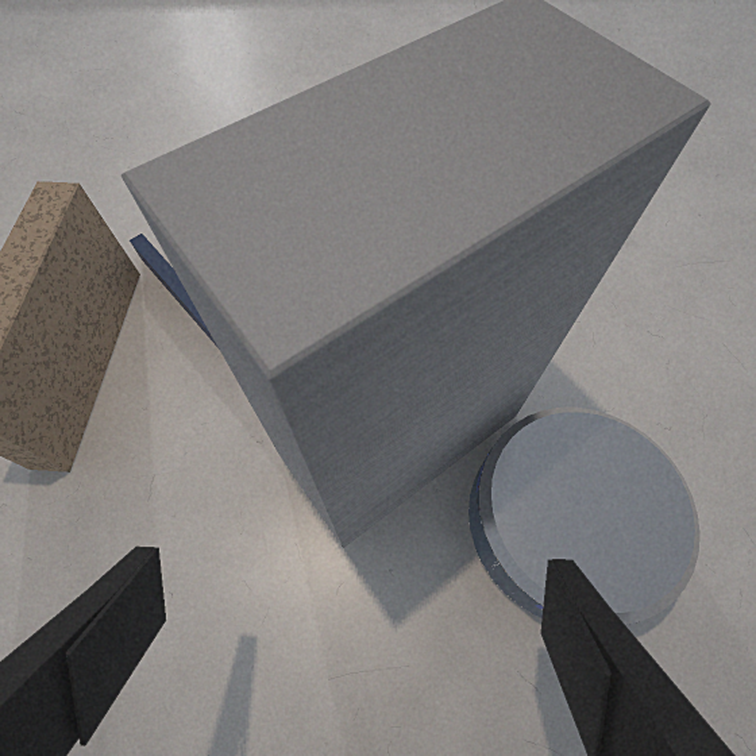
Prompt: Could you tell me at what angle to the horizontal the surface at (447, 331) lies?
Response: 90°

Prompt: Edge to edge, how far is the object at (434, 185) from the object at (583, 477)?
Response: 7 millimetres

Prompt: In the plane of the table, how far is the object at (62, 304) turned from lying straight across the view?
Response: 86°

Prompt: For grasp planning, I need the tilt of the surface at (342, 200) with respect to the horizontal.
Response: 0°

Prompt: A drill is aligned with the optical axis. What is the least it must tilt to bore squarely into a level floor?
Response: 27°

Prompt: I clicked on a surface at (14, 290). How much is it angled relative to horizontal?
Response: 0°

